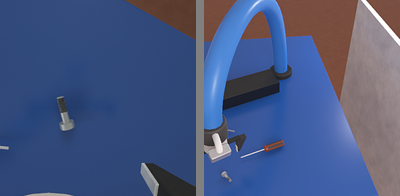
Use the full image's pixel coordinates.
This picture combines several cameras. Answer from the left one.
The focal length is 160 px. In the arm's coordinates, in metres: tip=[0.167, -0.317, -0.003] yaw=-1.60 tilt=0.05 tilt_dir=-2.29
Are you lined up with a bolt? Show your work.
Bolt: pixel (66, 121)
Going straight down, the gripper lands at: (71, 130)
Gap right in the image ≈ -0.004 m
Gap up in the image ≈ 0.015 m
Image right, in the arm's axes = (cos(yaw), sin(yaw)) = (cos(-1.60), sin(-1.60)) = (-0.029, -1.000)
Image up, in the arm's axes = (-sin(yaw), cos(yaw)) = (1.000, -0.029)
Move = gap right × image right + gap up × image up = -0.004 × (-0.029, -1.000) + 0.015 × (1.000, -0.029) = (0.015, 0.004) m
Goal = tip + move = (0.167, -0.317) + (0.015, 0.004) = (0.182, -0.313) m
Distance to move = √(0.015² + 0.004²) = 0.016 m
Lined up (within 0.02 m)? 0.016 < 0.02, so yes
